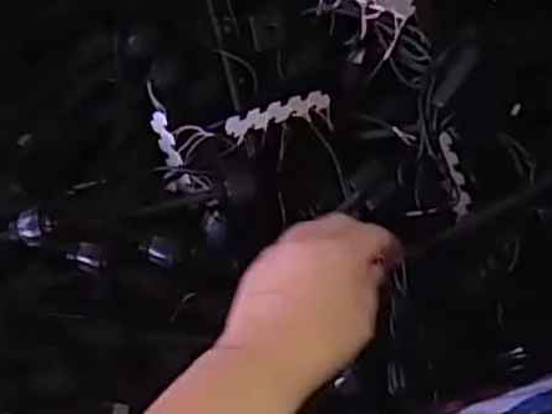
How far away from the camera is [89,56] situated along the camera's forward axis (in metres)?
0.60

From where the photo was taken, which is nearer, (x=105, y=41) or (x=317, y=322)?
(x=317, y=322)

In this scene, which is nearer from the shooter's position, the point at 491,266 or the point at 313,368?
the point at 313,368

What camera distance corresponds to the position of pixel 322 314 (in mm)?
402

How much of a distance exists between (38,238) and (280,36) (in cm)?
22.5

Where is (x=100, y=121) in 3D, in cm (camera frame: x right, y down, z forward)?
(-13.5, -6.6, 60.5)

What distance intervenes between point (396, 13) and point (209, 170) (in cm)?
17.3

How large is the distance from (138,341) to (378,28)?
281 millimetres

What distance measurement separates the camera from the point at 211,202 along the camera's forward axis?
1.878ft

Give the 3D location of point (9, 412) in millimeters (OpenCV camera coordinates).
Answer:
(-196, 151, 576)

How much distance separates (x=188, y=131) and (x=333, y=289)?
0.22m

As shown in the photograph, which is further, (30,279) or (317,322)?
(30,279)

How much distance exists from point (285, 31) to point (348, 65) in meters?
0.05

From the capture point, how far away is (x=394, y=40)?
543 mm

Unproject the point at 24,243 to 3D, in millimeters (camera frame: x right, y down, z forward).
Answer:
(-179, 26, 557)

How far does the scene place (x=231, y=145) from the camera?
56.9 centimetres

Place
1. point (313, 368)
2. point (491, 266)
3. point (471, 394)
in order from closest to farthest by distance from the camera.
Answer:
point (313, 368) → point (491, 266) → point (471, 394)

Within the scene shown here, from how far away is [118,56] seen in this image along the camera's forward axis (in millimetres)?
587

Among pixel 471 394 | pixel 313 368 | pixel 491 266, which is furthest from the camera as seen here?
pixel 471 394

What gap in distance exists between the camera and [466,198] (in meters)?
0.55

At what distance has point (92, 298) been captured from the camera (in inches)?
22.78

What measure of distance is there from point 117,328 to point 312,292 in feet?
0.72

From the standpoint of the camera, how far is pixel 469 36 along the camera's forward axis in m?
0.52
